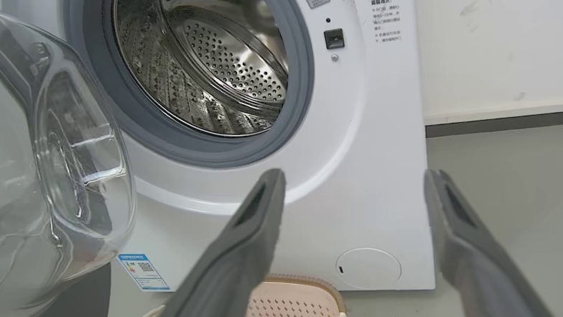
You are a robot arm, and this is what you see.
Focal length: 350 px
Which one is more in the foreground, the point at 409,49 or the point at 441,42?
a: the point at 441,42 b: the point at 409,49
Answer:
b: the point at 409,49
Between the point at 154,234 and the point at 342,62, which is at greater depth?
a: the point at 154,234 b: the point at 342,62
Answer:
a: the point at 154,234
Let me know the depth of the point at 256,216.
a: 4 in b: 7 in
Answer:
a: 4 in
